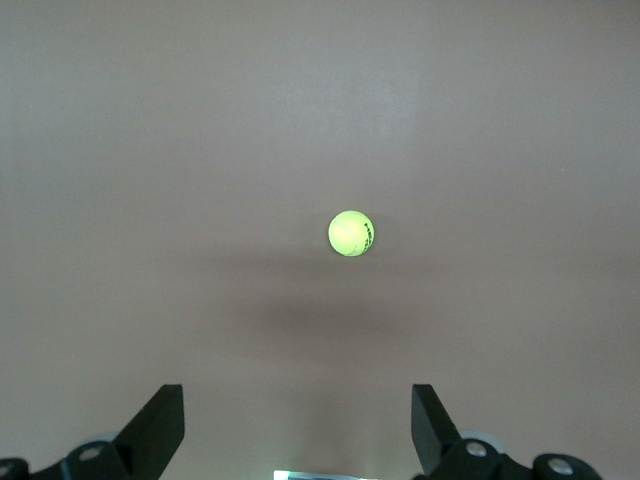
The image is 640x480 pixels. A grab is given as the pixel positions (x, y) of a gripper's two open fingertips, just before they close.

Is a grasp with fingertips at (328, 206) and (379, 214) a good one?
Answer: No

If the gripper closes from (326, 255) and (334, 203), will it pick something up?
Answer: No

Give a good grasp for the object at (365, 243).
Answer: [[323, 237], [379, 226]]

